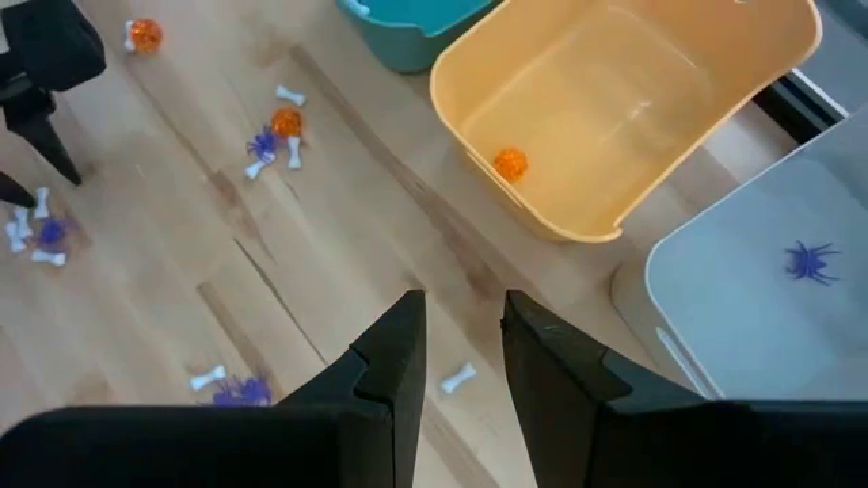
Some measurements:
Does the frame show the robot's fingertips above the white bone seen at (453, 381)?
yes
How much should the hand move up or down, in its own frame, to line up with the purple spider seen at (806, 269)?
6.5 cm down
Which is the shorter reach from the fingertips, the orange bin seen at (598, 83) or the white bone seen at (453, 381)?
the white bone
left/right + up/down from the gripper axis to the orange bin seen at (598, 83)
11.4 cm right, then 5.1 cm up
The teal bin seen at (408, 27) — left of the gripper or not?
yes
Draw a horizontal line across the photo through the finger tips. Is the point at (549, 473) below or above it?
below
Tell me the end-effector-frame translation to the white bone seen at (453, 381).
0.5 cm right, then 13.8 cm down, then 14.9 cm forward
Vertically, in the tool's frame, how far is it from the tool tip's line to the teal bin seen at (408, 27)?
8.3 cm up
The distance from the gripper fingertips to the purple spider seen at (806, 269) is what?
around 30.3 cm
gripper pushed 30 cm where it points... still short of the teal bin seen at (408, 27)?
no
